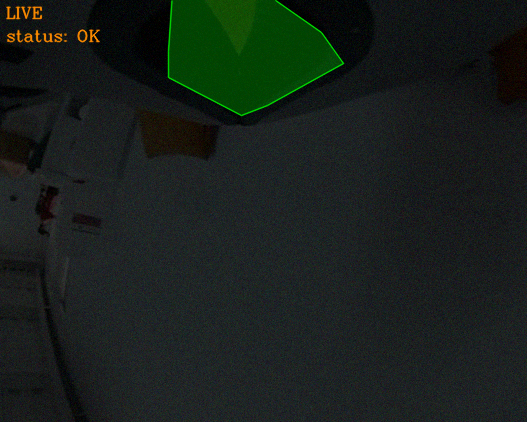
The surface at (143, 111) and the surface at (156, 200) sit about 35.5cm from each other.
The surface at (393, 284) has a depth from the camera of 35.8cm.
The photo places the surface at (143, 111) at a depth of 79.1cm.
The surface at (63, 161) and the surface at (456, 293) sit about 263.4cm from each other.
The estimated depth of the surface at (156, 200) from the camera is 91.9cm.
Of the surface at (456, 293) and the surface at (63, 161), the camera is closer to the surface at (456, 293).
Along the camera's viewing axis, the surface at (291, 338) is 43.6cm out.
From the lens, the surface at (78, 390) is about 133.1cm away.
